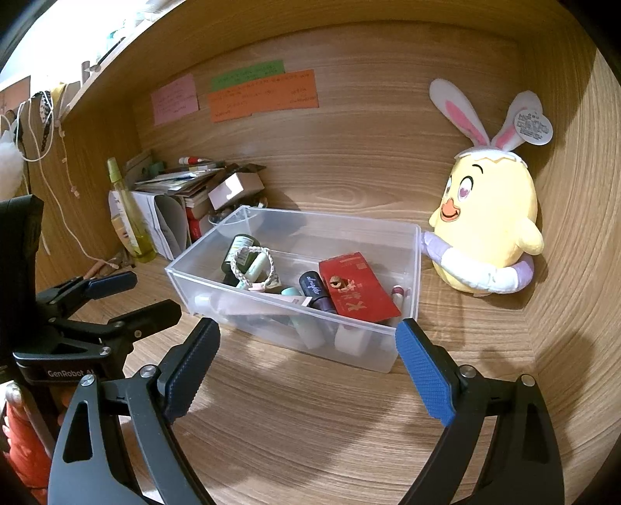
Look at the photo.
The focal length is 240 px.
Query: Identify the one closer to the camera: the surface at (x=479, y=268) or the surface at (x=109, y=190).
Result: The surface at (x=479, y=268).
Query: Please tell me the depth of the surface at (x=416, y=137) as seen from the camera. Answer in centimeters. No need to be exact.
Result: 29 cm.
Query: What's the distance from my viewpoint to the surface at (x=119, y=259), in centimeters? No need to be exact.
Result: 42 cm.
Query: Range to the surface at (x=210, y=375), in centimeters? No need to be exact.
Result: 21 cm.
